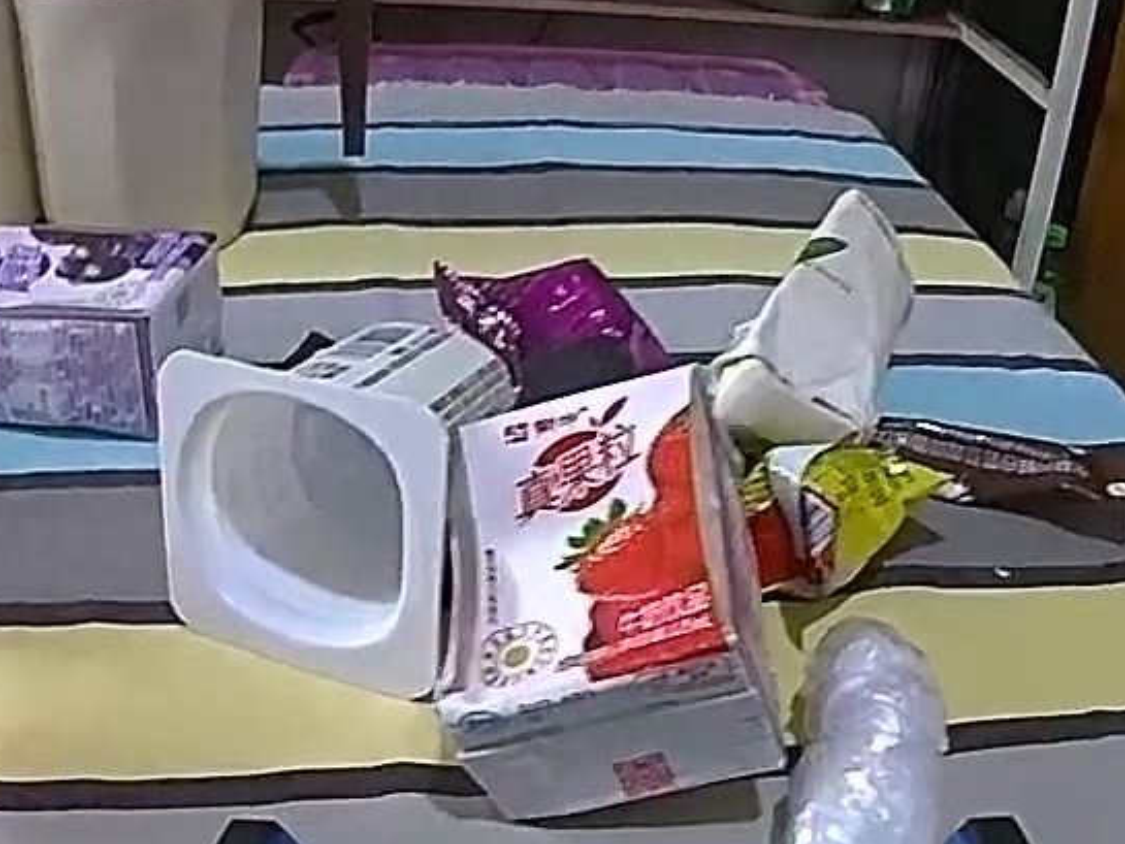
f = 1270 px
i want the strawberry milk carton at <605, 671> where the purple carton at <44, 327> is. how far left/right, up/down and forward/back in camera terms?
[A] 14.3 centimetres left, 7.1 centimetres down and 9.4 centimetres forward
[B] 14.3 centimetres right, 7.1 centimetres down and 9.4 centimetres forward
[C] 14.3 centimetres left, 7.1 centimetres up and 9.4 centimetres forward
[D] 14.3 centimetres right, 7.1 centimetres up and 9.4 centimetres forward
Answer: [C] 14.3 centimetres left, 7.1 centimetres up and 9.4 centimetres forward
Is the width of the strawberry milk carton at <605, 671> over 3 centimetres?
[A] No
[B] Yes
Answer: [B] Yes
